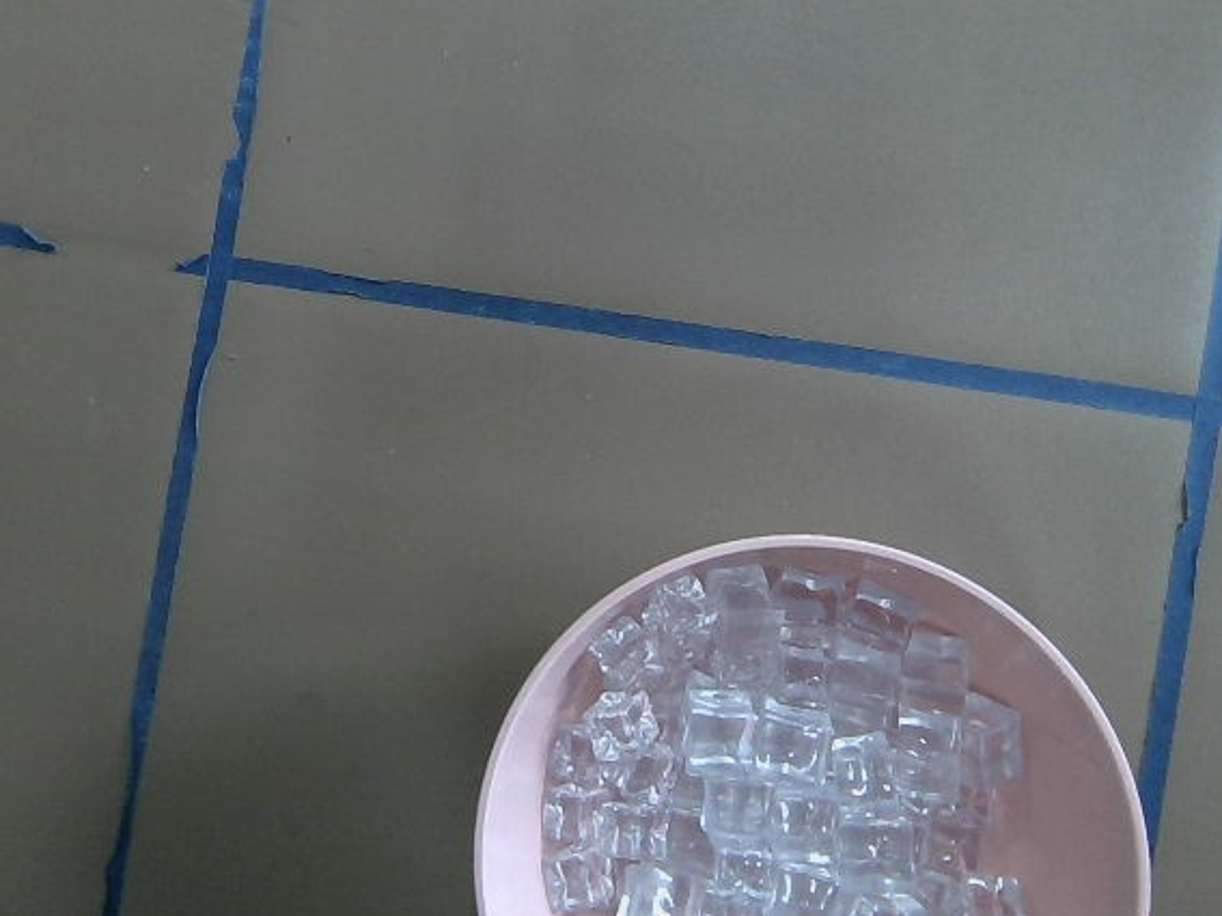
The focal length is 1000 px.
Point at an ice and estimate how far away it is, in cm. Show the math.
Position in the image: (578, 882)
Edges: (547, 885), (611, 876)
Span in pixels = √((611 - 547)² + (885 - 876)²) = 65 px
Physical span ≈ 2.3 cm
Distance = focal length · physical span / span in pixels = 1000 · 2.3 / 65 = 35.4 cm
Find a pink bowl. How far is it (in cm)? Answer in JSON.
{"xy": [1072, 835], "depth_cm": 32.2}
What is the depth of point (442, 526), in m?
0.411
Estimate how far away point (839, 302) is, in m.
0.399
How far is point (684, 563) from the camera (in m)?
0.308
